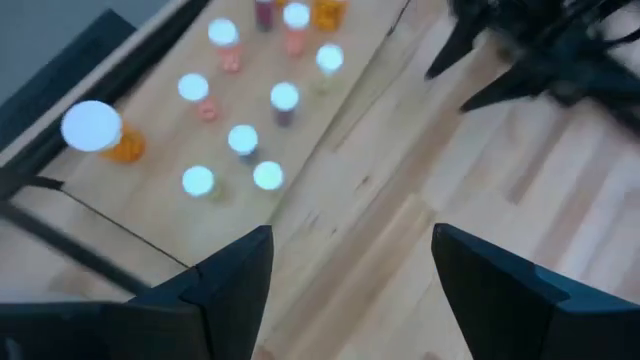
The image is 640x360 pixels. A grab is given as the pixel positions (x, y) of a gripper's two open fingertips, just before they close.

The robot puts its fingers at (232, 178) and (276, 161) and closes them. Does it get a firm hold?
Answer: No

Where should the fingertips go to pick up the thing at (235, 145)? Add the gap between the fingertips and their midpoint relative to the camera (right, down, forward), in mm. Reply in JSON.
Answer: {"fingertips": [[223, 156], [268, 140]], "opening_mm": 47, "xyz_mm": [-77, -35, 325]}

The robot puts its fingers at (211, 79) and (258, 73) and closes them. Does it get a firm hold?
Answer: No

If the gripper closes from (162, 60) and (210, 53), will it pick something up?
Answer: No

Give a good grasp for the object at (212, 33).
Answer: [[204, 54], [250, 45]]

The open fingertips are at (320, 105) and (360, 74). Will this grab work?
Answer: No

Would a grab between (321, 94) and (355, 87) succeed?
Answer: No

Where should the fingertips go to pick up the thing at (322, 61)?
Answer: [[305, 65], [345, 78]]

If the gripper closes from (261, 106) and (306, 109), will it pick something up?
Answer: Yes

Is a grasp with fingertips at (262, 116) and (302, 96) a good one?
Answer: Yes

